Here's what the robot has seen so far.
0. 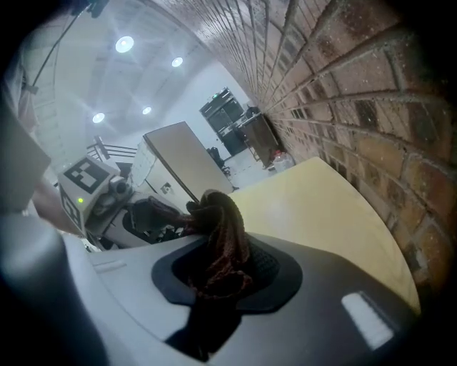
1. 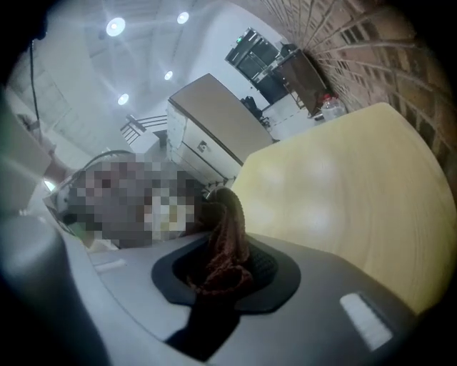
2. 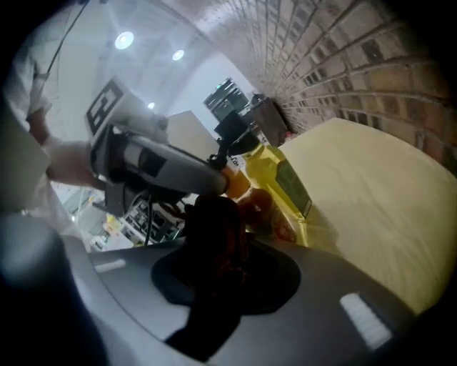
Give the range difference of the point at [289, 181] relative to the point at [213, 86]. -11.9 ft
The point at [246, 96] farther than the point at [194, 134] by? 6.7 ft
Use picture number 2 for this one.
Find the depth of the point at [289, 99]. 2.7 ft
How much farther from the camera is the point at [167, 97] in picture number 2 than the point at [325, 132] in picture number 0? 12.4 ft
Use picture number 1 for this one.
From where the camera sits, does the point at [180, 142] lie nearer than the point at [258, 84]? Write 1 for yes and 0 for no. 1
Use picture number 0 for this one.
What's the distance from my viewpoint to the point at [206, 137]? 16.2 ft
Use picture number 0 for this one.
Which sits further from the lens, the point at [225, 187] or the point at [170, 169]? the point at [225, 187]
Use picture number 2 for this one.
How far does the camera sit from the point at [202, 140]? 6.1 ft
